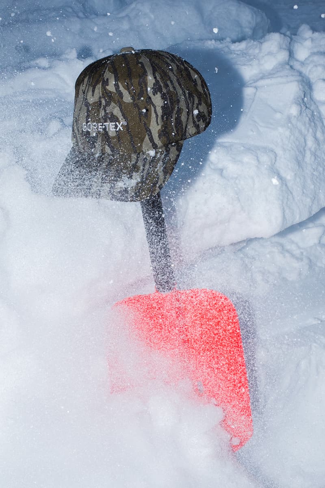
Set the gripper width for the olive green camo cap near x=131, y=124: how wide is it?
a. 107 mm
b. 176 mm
b. 176 mm
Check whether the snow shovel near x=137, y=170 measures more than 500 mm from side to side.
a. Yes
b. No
b. No
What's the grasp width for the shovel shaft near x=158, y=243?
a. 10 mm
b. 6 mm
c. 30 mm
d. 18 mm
c. 30 mm
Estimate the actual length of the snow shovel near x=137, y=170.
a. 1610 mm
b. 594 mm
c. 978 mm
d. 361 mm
b. 594 mm
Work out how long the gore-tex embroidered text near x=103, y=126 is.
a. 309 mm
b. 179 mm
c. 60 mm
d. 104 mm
c. 60 mm
